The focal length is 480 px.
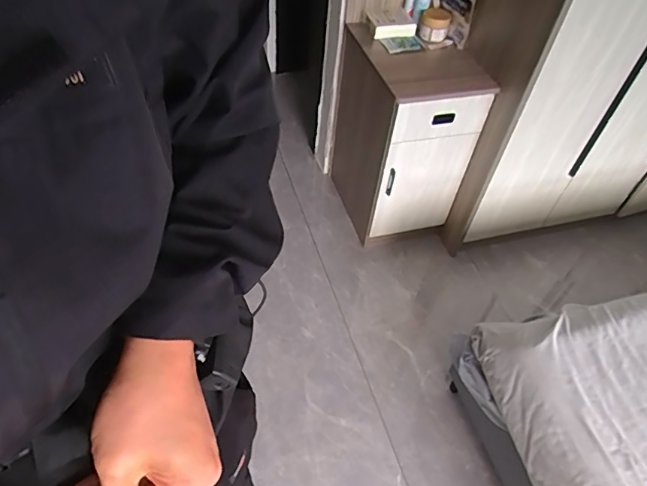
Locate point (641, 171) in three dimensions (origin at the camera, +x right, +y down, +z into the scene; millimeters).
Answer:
(1206, -272, 1809)

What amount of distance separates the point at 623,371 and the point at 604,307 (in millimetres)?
196

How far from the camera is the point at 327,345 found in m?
1.592

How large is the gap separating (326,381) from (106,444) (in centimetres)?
128.0

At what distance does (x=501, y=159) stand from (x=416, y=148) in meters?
0.296

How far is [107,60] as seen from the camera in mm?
197

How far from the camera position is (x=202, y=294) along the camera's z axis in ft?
1.050

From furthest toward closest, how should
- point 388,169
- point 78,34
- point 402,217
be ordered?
point 402,217
point 388,169
point 78,34

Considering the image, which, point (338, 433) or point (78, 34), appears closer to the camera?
point (78, 34)

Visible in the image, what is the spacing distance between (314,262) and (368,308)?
0.273m

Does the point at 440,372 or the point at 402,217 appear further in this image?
the point at 402,217

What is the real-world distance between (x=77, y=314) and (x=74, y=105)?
0.300 ft

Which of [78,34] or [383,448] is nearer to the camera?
[78,34]

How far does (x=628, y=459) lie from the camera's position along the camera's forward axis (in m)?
0.981

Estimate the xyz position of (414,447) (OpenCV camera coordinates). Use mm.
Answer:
(271, 608, 1425)

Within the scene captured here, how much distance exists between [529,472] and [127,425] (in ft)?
3.399

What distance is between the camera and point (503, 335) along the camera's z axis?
1.198 m

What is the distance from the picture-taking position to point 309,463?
4.467 ft

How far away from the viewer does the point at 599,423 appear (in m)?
1.023

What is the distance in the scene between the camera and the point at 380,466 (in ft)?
4.523

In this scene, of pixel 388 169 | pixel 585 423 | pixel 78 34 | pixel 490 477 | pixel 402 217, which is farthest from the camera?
pixel 402 217

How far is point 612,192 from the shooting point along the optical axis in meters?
1.686

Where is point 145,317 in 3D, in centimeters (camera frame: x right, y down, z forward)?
(-11.6, 4.8, 31.1)
